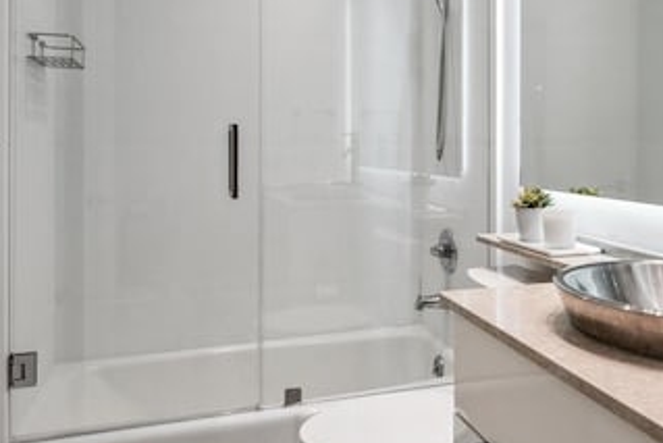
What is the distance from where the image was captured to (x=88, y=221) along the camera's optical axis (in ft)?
8.61

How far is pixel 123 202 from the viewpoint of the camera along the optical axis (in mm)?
2672

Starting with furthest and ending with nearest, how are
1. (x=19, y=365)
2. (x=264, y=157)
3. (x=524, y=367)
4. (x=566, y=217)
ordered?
(x=264, y=157) > (x=19, y=365) > (x=566, y=217) > (x=524, y=367)

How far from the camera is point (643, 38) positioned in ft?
5.35

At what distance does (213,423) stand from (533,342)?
1.45 m

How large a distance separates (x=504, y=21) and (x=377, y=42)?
1.84 ft

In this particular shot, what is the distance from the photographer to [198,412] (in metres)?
2.32

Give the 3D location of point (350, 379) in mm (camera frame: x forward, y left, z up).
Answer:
(2650, -83, -600)

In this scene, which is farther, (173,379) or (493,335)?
(173,379)

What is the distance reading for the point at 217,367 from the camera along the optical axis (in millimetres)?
2692

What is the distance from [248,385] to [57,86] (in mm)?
1279

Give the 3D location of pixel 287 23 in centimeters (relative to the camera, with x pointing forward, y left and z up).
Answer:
(265, 17, 81)

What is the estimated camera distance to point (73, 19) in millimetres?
2428

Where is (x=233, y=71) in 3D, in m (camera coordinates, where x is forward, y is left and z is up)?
(2.70, 0.39, 0.62)

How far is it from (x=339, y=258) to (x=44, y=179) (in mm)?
1128

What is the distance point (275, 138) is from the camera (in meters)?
2.62

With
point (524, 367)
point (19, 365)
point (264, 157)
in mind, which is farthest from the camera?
point (264, 157)

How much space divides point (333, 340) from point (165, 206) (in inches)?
33.5

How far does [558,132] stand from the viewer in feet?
6.60

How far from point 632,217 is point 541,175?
0.46 metres

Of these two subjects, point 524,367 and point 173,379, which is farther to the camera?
point 173,379

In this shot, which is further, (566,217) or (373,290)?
(373,290)

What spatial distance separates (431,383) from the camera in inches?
102
